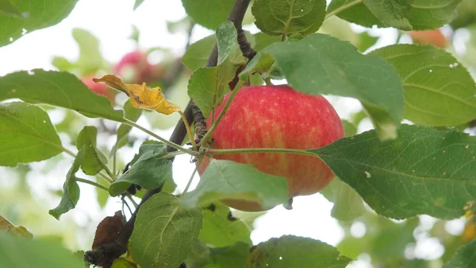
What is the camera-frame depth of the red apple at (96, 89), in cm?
239.5
